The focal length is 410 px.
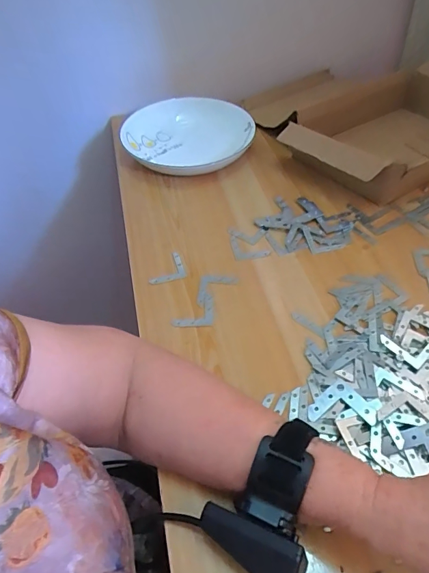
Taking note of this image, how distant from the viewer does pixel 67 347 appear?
0.930ft

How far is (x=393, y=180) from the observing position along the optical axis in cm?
52.3

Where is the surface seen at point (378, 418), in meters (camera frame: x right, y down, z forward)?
(0.134, 0.108, 0.334)

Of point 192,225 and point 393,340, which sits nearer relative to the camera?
point 393,340

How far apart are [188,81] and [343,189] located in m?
0.37

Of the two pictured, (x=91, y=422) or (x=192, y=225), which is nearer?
(x=91, y=422)

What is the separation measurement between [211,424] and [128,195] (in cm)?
34.3

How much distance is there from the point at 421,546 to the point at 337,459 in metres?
0.06

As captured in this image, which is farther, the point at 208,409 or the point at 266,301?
the point at 266,301

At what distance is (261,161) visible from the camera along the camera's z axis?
2.005 feet

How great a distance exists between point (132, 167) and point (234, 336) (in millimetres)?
292

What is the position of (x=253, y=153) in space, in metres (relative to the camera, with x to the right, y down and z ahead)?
(0.059, -0.202, 0.617)

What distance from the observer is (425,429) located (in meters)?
0.32

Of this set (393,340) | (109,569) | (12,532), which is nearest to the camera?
(12,532)

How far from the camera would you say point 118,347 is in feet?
1.02

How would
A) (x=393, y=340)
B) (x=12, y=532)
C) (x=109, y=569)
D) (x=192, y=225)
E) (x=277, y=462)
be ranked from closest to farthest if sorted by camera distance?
1. (x=12, y=532)
2. (x=109, y=569)
3. (x=277, y=462)
4. (x=393, y=340)
5. (x=192, y=225)

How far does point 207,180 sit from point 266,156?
9.9 cm

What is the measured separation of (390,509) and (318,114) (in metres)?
0.56

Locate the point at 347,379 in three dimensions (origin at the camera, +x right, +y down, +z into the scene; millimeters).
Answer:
(119, 83, 364)

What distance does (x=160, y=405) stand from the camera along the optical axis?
0.939 ft

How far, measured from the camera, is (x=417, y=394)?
0.35 m

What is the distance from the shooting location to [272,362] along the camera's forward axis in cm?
38.1

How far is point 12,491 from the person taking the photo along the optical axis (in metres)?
0.18
